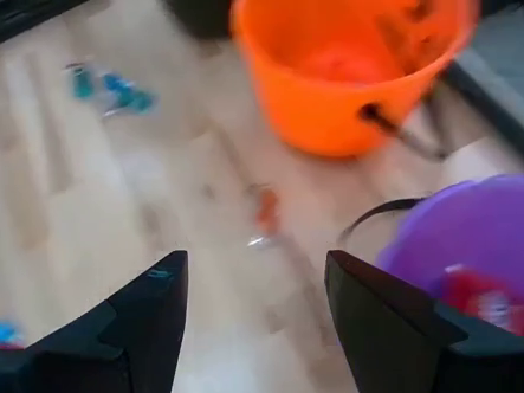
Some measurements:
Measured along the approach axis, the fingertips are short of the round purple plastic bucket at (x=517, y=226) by 13.7 cm.
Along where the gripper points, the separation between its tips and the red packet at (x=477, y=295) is 15.8 cm.
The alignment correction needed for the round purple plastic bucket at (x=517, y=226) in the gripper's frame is 18.1 cm right and 4.7 cm down.
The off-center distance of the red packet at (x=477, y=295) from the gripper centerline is 18.2 cm right.
